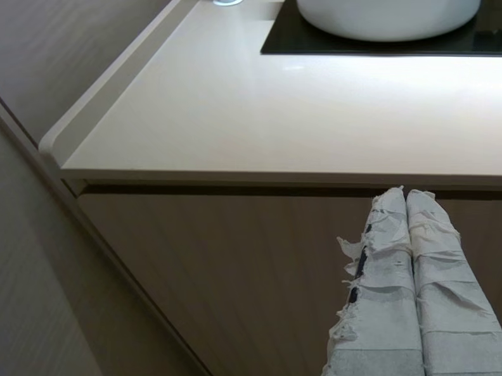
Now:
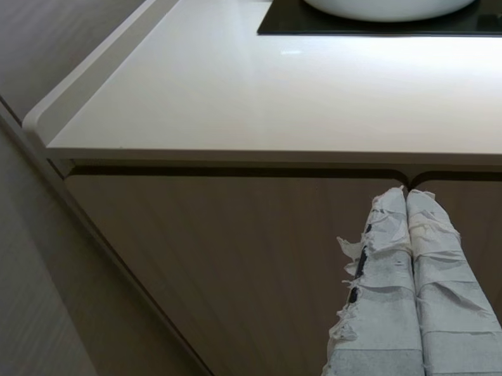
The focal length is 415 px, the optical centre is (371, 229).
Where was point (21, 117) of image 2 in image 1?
[37, 139]
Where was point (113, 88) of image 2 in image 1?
[123, 109]
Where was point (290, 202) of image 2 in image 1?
[293, 220]
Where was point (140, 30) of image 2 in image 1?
[147, 49]
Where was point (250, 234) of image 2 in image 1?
[255, 249]
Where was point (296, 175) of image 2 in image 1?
[299, 194]
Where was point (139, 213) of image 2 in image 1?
[147, 229]
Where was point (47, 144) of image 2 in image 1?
[61, 165]
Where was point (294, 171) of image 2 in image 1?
[297, 190]
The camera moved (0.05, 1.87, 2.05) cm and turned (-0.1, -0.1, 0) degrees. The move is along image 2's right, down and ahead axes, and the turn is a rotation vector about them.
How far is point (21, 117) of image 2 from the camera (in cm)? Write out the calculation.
In image 1: (37, 139)
Lens distortion: too large to triangulate
Estimated depth ~ 47.1 cm
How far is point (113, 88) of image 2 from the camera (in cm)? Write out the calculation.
In image 1: (123, 109)
Lens distortion: small
With the camera's turn undone = (123, 109) rotated by (0.1, 0.1, 0) degrees = (124, 108)
Parallax in y = 108 - 88 = 20 px
Pixels from centre = 108 - 229 = -121 px
Depth = (focal length * move down - pixels from centre * move ahead) / parallax = (415 * 1.87 - (-121) * 2.05) / 20 = (776.05 - (-248.05)) / 20 = 1024.1 / 20 = 51.2 cm
